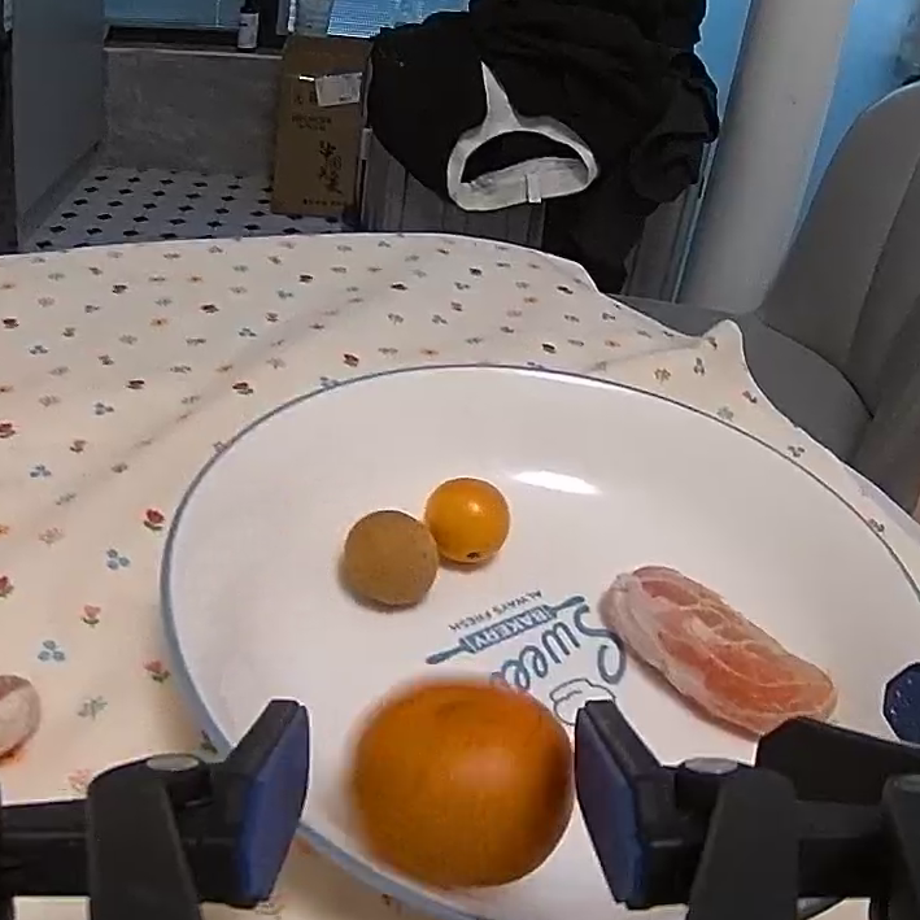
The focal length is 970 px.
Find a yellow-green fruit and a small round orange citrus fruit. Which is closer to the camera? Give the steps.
Yellow-green fruit: pixel (387, 559), depth ≈ 26.1 cm
Small round orange citrus fruit: pixel (458, 764), depth ≈ 13.8 cm
Comparison: 13.8 < 26.1
Closer: small round orange citrus fruit
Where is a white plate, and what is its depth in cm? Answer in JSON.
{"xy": [610, 478], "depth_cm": 31.3}
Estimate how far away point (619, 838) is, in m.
0.11
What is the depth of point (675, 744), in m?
0.24
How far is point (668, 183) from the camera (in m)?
1.10
